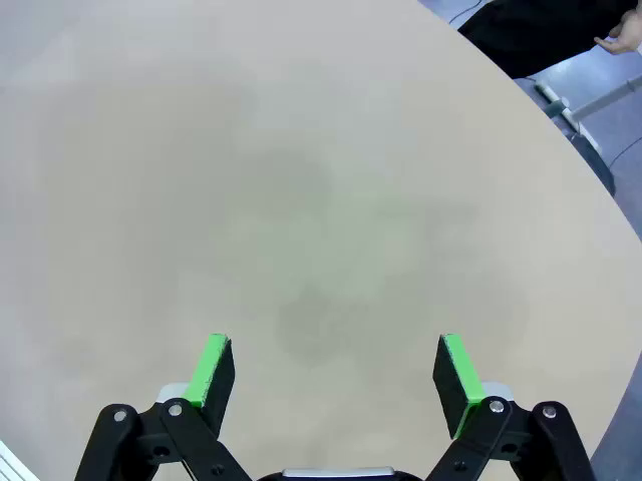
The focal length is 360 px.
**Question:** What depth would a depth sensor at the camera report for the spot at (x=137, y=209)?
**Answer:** About 24.7 centimetres.

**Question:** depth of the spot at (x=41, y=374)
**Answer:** About 21.7 centimetres.

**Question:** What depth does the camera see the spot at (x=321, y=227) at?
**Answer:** About 26.9 centimetres.

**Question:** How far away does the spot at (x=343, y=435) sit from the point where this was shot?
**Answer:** About 25.4 centimetres.

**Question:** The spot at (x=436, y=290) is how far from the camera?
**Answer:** About 27.9 centimetres.

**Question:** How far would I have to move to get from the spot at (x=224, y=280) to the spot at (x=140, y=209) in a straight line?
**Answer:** About 8.3 centimetres.

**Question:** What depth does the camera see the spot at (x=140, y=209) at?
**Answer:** About 24.8 centimetres.

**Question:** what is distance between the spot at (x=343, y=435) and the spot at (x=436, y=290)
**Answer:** About 13.5 centimetres.

